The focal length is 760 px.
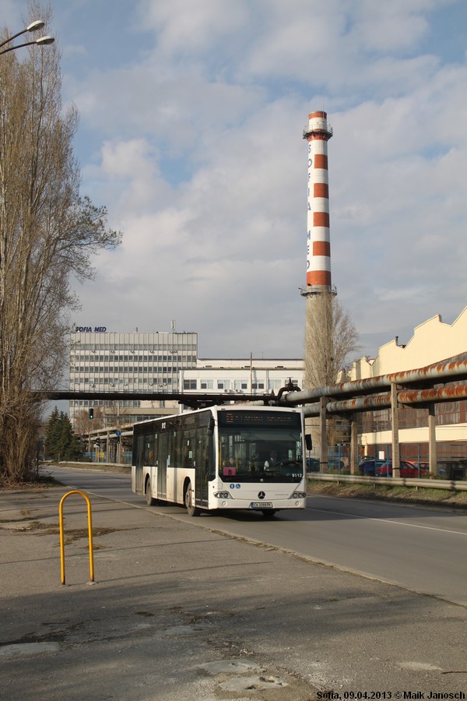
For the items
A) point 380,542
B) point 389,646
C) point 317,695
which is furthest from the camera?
point 380,542

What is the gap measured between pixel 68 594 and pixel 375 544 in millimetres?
7102

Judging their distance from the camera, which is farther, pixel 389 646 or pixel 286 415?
pixel 286 415

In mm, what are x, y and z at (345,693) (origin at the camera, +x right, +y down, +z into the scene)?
(782, 2385, 5305)

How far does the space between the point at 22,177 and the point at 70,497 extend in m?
15.4

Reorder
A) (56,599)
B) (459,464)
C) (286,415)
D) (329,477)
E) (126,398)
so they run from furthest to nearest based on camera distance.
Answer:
(126,398) > (329,477) > (459,464) > (286,415) > (56,599)

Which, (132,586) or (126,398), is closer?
(132,586)

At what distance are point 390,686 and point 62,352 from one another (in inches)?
1254

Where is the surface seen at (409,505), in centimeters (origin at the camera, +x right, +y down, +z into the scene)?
(615, 544, 2670)

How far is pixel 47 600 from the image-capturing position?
353 inches

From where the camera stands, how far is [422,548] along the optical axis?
45.5 feet

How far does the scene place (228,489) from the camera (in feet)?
60.5

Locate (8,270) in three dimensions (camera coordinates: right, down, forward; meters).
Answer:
(-10.18, -3.61, 34.47)

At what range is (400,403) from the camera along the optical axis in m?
30.6

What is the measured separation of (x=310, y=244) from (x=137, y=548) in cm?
5713

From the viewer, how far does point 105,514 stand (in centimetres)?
2117

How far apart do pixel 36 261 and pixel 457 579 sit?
28599 mm

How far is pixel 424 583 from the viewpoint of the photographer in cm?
998

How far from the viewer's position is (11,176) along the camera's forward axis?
35.0 m

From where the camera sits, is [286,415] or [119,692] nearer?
[119,692]

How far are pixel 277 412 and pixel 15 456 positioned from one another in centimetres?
1871

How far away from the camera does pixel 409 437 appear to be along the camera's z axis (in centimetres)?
5978

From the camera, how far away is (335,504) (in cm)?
2731
